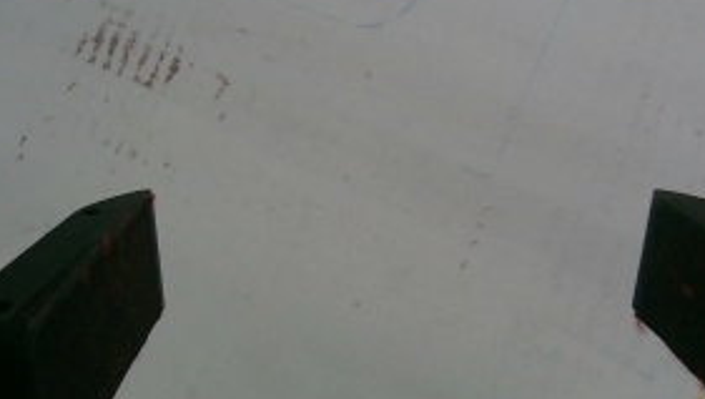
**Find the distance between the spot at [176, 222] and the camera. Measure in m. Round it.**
It's roughly 0.32 m from the lens.

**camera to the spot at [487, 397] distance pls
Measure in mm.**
271 mm or so.

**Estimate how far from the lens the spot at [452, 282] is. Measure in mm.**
It's 282 mm away.

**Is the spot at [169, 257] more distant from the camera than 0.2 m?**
yes

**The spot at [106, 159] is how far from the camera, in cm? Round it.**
About 33 cm from the camera.

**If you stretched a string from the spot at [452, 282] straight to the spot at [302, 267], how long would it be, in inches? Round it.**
Around 3 in.

